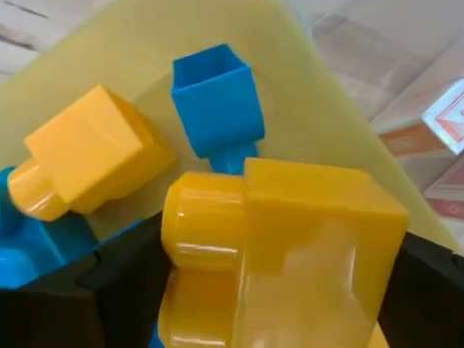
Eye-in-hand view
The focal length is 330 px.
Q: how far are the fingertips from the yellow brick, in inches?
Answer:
1.2 in
